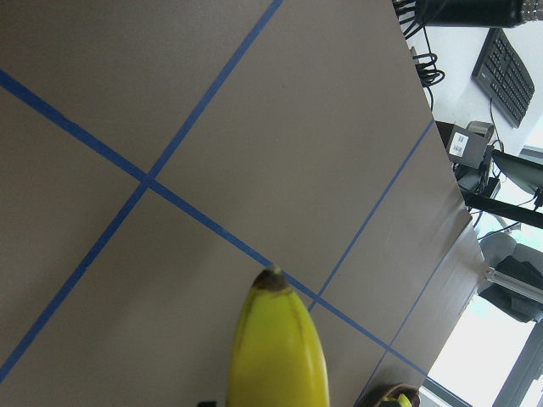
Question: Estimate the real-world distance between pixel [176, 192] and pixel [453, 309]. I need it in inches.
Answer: Just about 41.5 inches.

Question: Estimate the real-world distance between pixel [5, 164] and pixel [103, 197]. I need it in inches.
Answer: Just about 3.3 inches.

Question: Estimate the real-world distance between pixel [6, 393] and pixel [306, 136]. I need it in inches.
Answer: Just about 17.2 inches.

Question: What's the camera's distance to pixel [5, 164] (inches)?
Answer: Around 12.4 inches.

